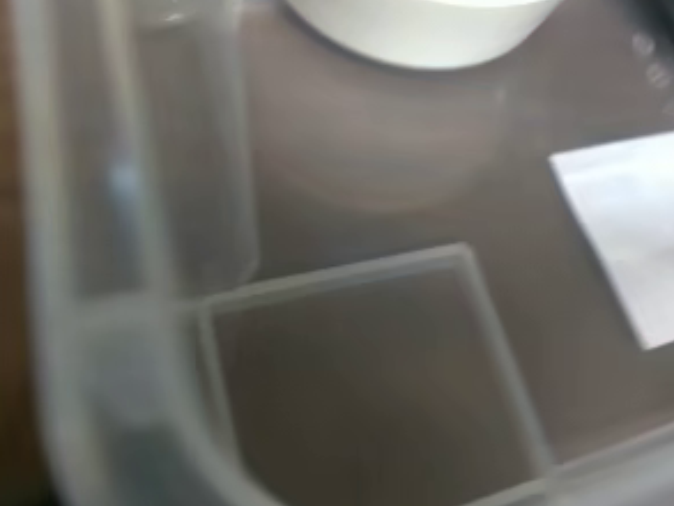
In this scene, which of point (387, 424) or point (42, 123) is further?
point (42, 123)

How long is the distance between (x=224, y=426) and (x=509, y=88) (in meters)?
0.147

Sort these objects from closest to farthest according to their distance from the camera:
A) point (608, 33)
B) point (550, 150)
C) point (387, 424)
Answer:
point (387, 424)
point (550, 150)
point (608, 33)

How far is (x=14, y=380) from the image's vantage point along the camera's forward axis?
197 millimetres

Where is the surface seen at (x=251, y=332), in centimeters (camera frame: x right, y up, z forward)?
(-2.1, -2.1, 20.8)

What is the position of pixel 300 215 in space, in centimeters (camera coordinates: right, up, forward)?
(-1.0, 1.1, 22.6)

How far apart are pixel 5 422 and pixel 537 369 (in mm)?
133

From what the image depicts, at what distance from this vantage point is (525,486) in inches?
7.72

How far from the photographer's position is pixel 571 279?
227mm

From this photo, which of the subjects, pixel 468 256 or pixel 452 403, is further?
pixel 468 256

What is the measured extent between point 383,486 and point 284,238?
0.242 ft

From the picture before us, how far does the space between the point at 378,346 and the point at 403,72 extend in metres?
0.099

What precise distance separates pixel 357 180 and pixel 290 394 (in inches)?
2.72

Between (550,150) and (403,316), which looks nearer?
(403,316)

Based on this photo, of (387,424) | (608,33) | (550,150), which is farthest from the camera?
(608,33)

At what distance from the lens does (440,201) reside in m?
0.234

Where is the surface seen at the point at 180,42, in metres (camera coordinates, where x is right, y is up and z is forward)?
(-0.048, 0.067, 0.248)

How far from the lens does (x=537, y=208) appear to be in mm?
238

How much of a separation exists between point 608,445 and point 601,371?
21 millimetres

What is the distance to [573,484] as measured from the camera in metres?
0.198

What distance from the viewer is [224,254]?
0.217m

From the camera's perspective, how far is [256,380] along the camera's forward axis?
0.202m

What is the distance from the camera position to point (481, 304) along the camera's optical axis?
219 mm
